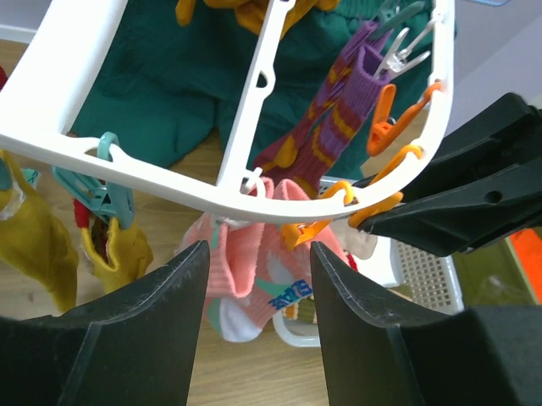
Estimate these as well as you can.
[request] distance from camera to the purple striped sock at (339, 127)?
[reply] Roughly 13.3 inches.
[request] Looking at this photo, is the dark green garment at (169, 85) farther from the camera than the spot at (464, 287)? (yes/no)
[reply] No.
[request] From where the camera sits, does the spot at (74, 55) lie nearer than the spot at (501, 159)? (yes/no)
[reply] Yes.
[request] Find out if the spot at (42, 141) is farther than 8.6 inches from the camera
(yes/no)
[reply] No.
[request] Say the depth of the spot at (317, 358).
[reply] Roughly 21.4 inches.
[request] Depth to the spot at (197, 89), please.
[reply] Roughly 21.0 inches.
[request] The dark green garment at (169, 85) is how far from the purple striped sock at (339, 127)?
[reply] Roughly 13.4 inches.
